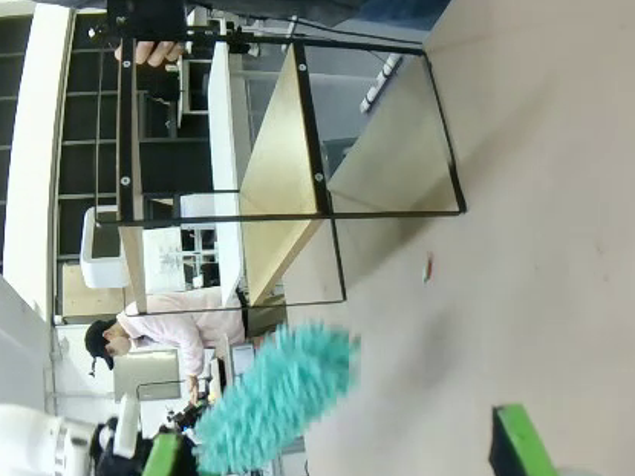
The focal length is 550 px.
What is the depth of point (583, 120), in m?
0.384
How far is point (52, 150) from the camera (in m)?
5.371
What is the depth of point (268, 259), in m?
0.716
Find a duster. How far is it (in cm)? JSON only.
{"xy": [279, 395], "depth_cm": 59.3}
